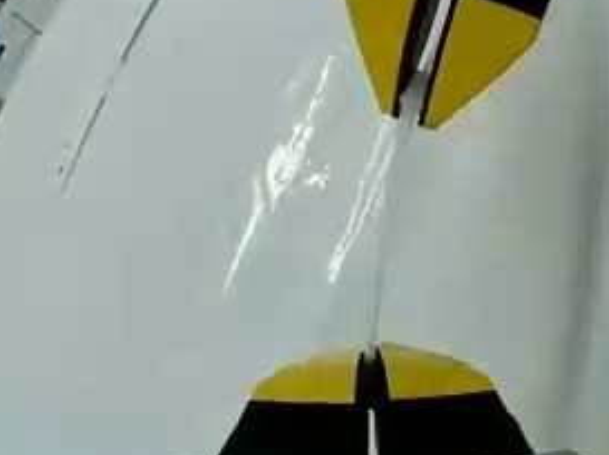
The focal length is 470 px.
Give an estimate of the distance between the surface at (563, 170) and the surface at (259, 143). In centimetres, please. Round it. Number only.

19

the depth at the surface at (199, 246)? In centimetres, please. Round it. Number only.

31

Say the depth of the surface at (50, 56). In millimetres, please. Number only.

795

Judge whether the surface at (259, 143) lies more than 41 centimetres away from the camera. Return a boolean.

false

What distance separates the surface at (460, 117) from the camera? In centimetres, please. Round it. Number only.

23

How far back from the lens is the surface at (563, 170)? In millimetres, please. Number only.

188

